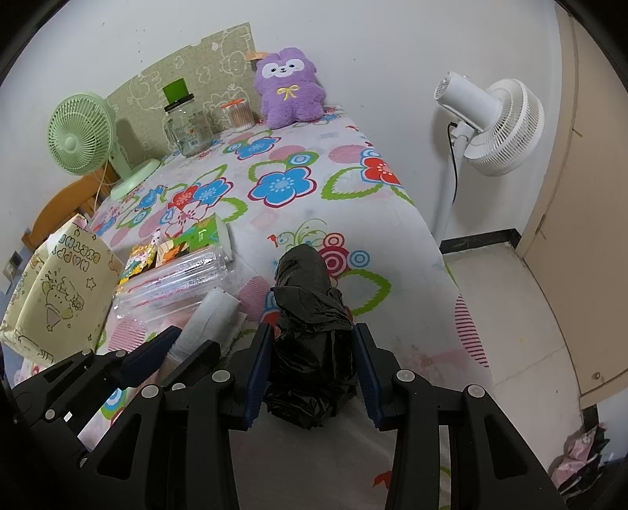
Where along the depth axis is the spot at column 298, row 86, counting from the camera (mm)? Reply in plain English. -> Its depth is about 386 millimeters.
Camera distance of the spot at column 145, row 243 (mm)? Reply in plain English. -> Looks like 221 millimeters.
Guess how far the spot at column 198, row 331 is from the lens. Use mm. Reply in plain English. -> It's about 139 millimeters away.
Does the spot at column 161, row 314 sit beyond the 320 millimeters mark from the camera? (Y/N) -> N.
closer to camera: the spot at column 243, row 147 or the spot at column 156, row 326? Reply in plain English. -> Closer: the spot at column 156, row 326
Estimate the distance between the camera and the spot at column 323, row 280. Use mm. Reply in plain English. -> Somewhere near 135 millimeters.
